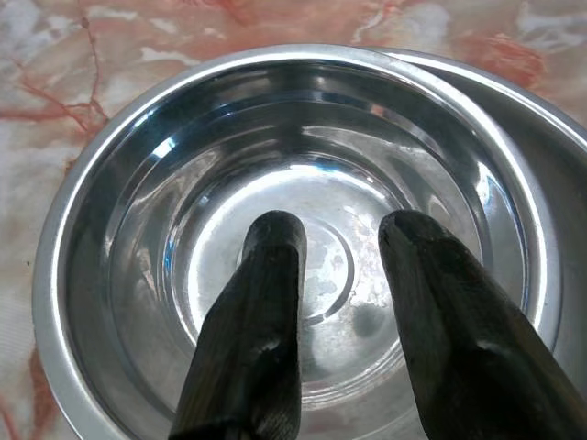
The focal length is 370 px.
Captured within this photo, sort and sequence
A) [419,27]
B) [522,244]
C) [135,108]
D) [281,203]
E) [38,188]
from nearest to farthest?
[522,244], [135,108], [281,203], [38,188], [419,27]

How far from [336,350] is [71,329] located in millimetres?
81

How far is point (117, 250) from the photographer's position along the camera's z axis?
0.131 meters

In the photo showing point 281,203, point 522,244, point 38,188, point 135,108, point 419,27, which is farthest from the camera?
point 419,27

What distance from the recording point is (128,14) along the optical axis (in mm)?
238

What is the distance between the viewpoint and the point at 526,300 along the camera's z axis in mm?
94

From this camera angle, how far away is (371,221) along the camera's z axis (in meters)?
0.146

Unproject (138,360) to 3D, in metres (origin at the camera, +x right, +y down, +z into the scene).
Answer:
(-0.048, 0.046, 0.117)

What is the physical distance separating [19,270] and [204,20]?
175 millimetres

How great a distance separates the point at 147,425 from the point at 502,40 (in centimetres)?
24.9

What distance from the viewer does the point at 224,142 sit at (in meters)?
0.148

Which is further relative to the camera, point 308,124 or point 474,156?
point 308,124

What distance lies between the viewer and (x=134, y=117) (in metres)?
0.127

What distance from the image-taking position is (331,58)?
0.129 metres

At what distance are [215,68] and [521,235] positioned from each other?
4.43 inches

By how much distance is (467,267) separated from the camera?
0.218 ft

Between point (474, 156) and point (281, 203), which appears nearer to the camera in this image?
point (474, 156)

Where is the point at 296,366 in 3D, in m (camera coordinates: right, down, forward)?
(0.001, 0.025, 0.063)

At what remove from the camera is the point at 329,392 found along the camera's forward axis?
116 millimetres

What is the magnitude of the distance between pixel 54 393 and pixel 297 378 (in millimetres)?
68

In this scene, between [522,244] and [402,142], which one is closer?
[522,244]

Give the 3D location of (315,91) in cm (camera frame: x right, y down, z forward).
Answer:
(1.0, -4.7, 13.8)

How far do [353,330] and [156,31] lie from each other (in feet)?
0.695
